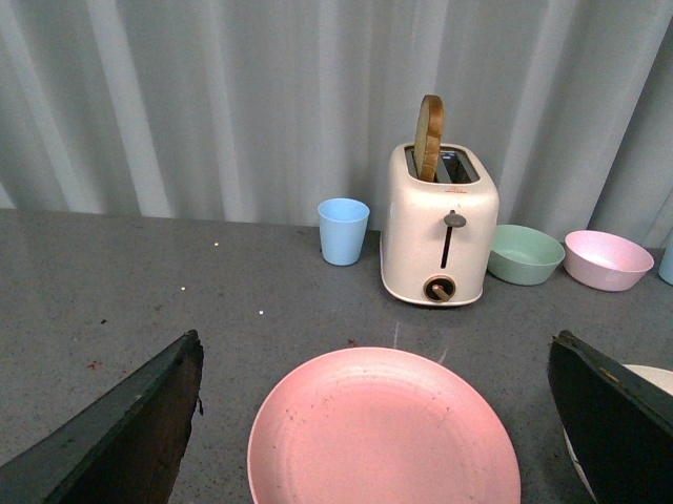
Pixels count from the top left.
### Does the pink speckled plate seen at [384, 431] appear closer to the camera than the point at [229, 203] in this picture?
yes

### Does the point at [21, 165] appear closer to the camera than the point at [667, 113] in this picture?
no

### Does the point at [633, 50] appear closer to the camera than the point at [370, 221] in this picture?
yes

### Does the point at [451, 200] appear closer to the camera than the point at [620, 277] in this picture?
yes

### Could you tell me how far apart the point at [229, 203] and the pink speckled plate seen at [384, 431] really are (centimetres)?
49.0 cm

